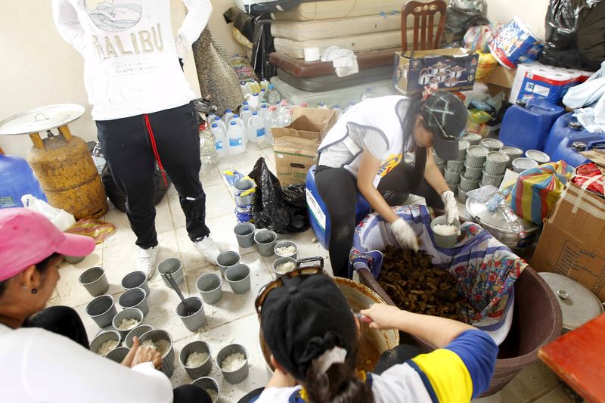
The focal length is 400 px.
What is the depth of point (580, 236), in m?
1.34
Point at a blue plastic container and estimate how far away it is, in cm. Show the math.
Location: (322, 211)
Edges: (307, 197), (358, 221)
Apparent size = sqrt((358 - 307)^2 + (221 - 197)^2) = 56 px
True size ≈ 22.8 cm
Distance from the camera = focal length * true size / apparent size = 400 * 22.8 / 56 = 162.9 cm
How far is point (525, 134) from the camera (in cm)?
215.1
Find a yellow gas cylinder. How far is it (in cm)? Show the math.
Location: (68, 174)
Edges: (38, 133), (97, 218)
Apparent size = sqrt((97 - 38)^2 + (218 - 133)^2) = 103 px
True size ≈ 48.1 cm
Distance from the camera = focal length * true size / apparent size = 400 * 48.1 / 103 = 186.8 cm
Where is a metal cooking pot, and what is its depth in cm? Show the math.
Location: (367, 335)
Edges: (259, 341), (396, 330)
Apparent size = sqrt((396 - 259)^2 + (341 - 330)^2) = 137 px
True size ≈ 40.8 cm
Distance from the camera = focal length * true size / apparent size = 400 * 40.8 / 137 = 119.1 cm
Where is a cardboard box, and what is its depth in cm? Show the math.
Location: (434, 69)
Edges: (394, 72), (476, 67)
Apparent size = sqrt((476 - 394)^2 + (72 - 67)^2) = 82 px
True size ≈ 50.9 cm
Distance from the camera = focal length * true size / apparent size = 400 * 50.9 / 82 = 248.3 cm
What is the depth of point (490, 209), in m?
1.64
